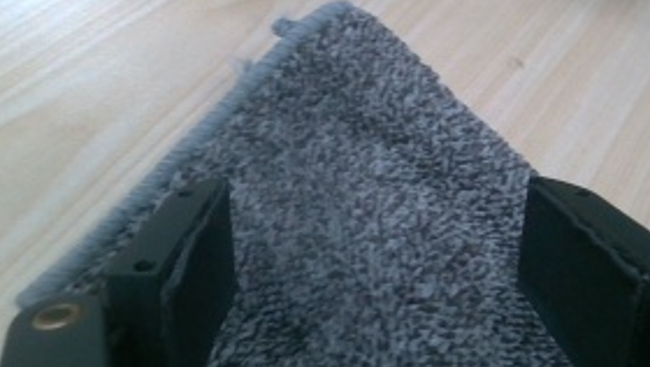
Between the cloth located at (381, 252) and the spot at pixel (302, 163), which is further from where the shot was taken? the spot at pixel (302, 163)
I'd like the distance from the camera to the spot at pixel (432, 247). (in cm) 10.4 centimetres
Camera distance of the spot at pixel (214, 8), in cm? 18.6 centimetres
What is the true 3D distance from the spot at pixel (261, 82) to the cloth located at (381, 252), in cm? 6.0 centimetres
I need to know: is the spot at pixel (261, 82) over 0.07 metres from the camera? yes
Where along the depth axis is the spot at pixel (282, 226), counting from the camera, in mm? 125 millimetres
